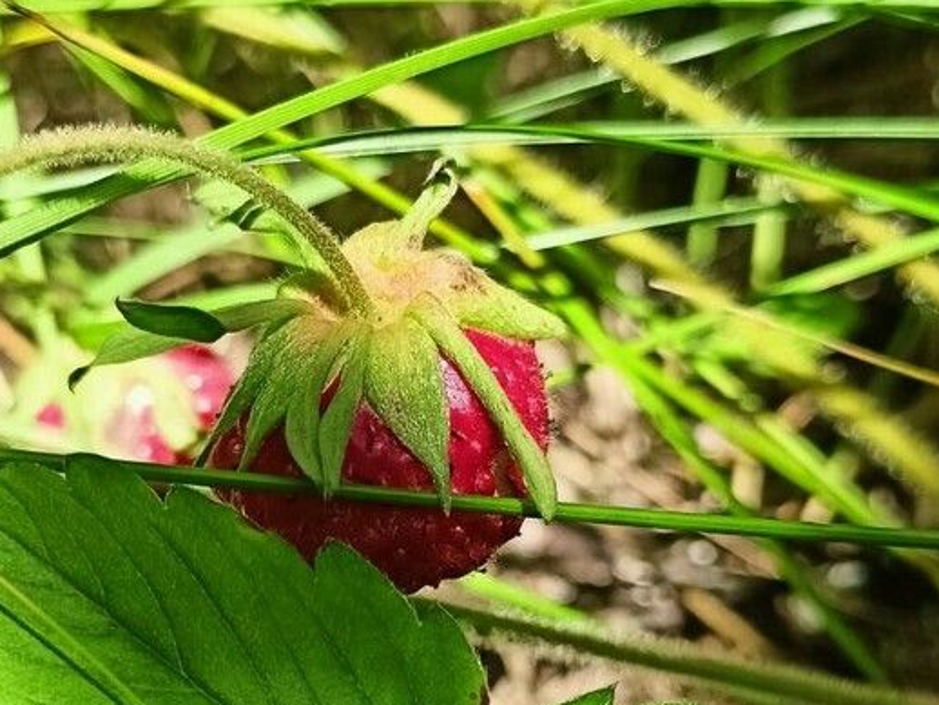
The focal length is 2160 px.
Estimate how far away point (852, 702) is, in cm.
9.9
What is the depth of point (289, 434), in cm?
8.6
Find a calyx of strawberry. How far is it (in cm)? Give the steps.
Position in the image: (379, 352)
Edges: (133, 323), (561, 330)
Span in pixels = √((561 - 133)² + (330 - 323)²) = 428 px
Real span ≈ 1.8 cm
Depth = focal length · real span / span in pixels = 2160 · 1.8 / 428 = 9.1 cm
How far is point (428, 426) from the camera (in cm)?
8.6
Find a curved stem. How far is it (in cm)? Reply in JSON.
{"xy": [73, 154], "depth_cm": 8.4}
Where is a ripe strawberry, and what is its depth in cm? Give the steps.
Position in the image: (387, 395)
Edges: (278, 298), (517, 519)
Span in pixels = √((517 - 278)² + (519 - 298)²) = 326 px
Real span ≈ 1.3 cm
Depth = focal length · real span / span in pixels = 2160 · 1.3 / 326 = 8.6 cm
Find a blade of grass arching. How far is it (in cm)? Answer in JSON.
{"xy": [154, 174], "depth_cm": 9.1}
